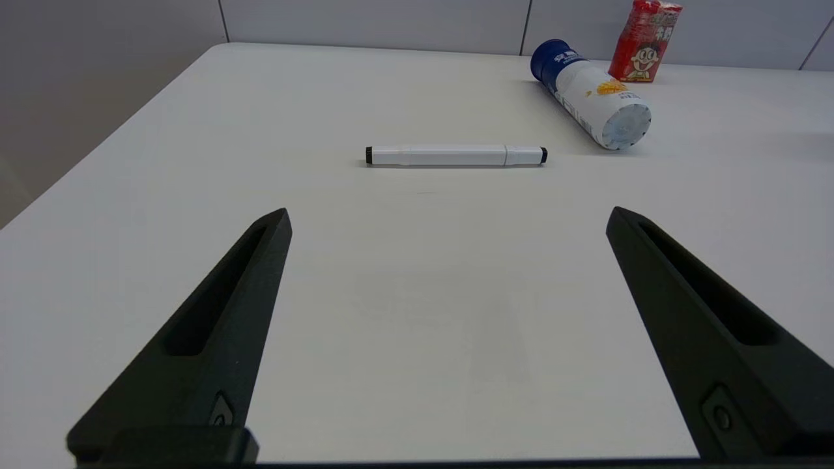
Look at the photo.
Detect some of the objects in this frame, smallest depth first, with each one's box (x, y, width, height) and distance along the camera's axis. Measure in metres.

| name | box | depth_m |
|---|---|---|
| white marker pen | [366, 145, 181, 21] | 0.336 |
| white and blue bottle | [531, 39, 121, 111] | 0.354 |
| red drink carton | [609, 0, 73, 82] | 0.493 |

